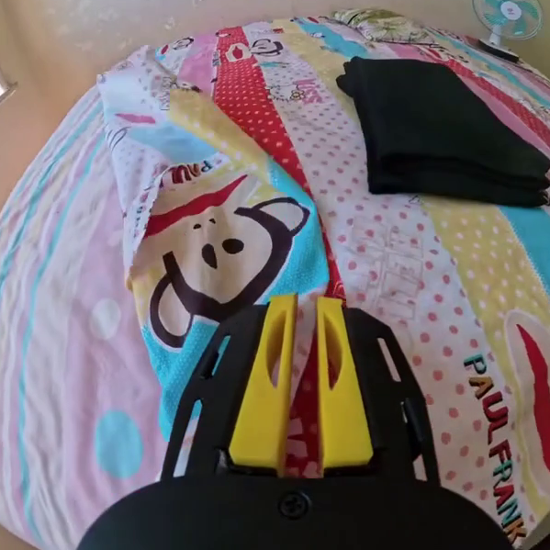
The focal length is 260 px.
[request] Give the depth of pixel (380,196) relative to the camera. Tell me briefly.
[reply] 253 millimeters from the camera.
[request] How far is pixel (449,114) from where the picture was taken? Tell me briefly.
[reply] Roughly 268 millimeters from the viewpoint.
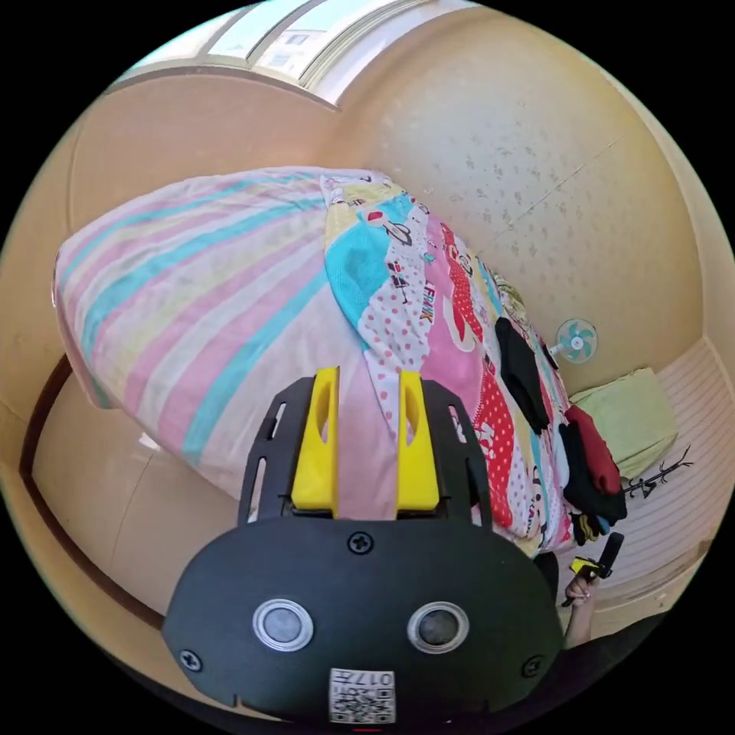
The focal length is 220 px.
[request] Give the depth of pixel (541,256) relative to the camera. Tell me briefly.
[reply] 1126 millimeters from the camera.
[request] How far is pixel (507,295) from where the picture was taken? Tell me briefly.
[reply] Roughly 1172 millimeters from the viewpoint.
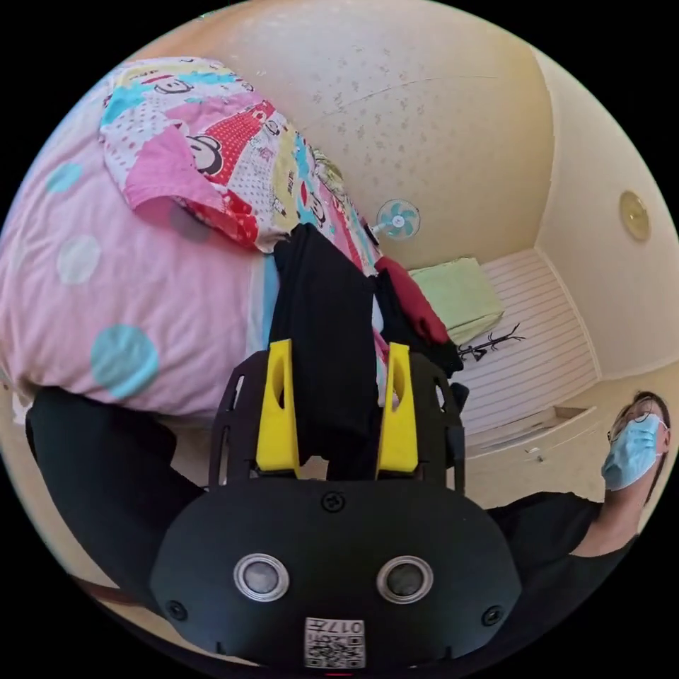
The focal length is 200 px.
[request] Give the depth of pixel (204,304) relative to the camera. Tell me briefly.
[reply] 172 millimeters from the camera.
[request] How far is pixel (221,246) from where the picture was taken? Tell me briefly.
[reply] Roughly 202 millimeters from the viewpoint.
